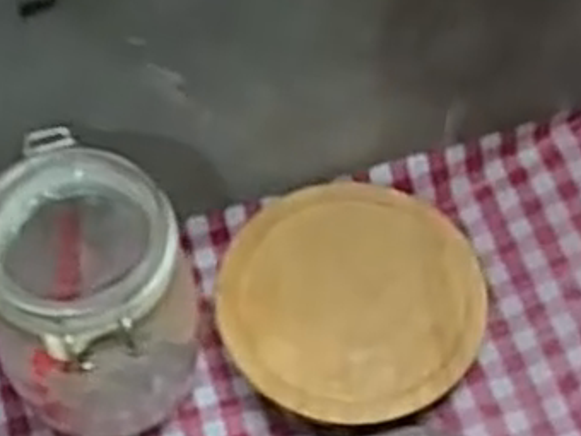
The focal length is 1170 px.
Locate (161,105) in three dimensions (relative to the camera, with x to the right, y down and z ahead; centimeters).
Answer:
(-6.6, -5.8, 60.8)

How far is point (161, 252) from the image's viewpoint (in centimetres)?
56.0

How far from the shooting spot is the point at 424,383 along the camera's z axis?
0.645m

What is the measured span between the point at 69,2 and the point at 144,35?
4.4 cm

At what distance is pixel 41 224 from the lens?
1.933 feet

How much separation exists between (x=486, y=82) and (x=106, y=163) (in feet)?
0.776

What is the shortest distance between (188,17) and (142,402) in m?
0.217

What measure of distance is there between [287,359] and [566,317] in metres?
0.169

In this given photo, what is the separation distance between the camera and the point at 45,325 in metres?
0.537

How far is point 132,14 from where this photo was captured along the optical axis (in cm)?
56.7

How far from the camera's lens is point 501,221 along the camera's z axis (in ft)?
2.364

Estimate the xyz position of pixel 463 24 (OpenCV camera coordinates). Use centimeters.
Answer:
(9.4, -10.4, 64.0)

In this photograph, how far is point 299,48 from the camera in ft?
2.036

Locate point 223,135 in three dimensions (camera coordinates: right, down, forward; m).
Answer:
(-0.038, -0.046, 0.669)

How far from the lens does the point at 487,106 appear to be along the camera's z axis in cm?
70.2

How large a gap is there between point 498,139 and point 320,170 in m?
0.114

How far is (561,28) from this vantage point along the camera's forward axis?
652 mm

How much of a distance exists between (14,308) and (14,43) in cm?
12.4
